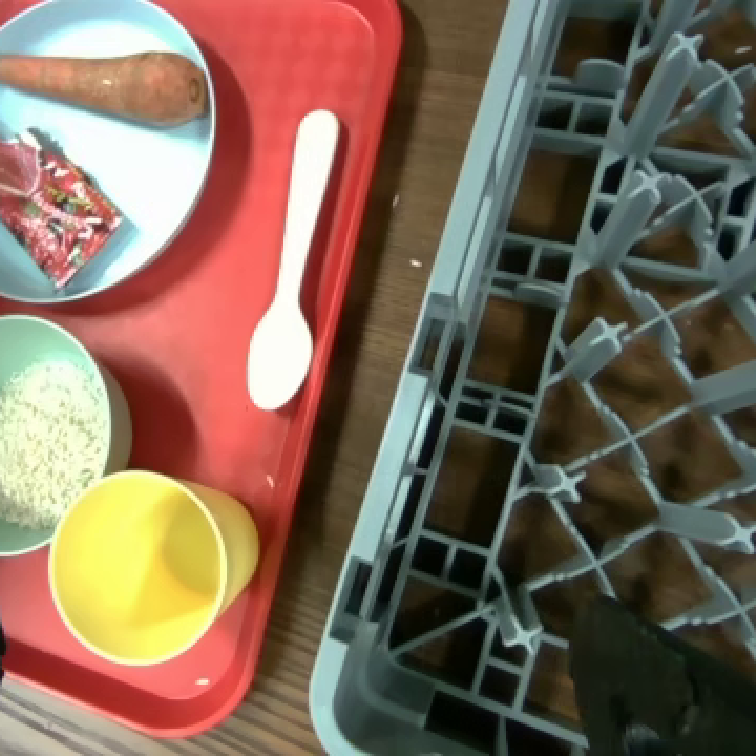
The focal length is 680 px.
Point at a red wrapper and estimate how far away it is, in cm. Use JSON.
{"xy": [28, 181], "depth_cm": 40.2}
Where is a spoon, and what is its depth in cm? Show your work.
Pixel: (280, 343)
Edges: (271, 409), (321, 110)
Apparent size = √((321 - 271)² + (409 - 110)²) = 303 px
Real size ≈ 15.8 cm
Distance from the camera = focal length × real size / apparent size = 680 × 15.8 / 303 = 35.5 cm
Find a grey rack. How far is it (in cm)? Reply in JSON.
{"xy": [397, 704], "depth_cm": 27.4}
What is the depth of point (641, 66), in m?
0.31
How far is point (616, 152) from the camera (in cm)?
30.6
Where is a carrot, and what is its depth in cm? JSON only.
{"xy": [145, 87], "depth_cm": 35.7}
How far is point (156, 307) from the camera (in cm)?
37.6
